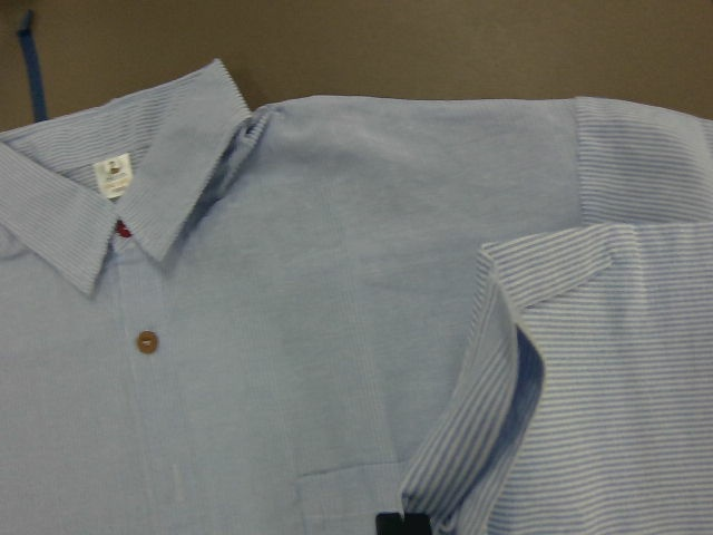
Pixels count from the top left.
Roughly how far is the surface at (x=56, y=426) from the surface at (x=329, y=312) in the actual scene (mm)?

Roughly 180 millimetres in a straight line.

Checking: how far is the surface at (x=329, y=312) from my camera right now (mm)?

Around 281 millimetres.

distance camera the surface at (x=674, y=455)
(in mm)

Looks like 238 millimetres.

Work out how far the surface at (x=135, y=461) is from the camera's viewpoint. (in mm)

It's 293 millimetres away.

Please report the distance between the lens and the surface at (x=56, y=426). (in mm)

It's 306 millimetres away.

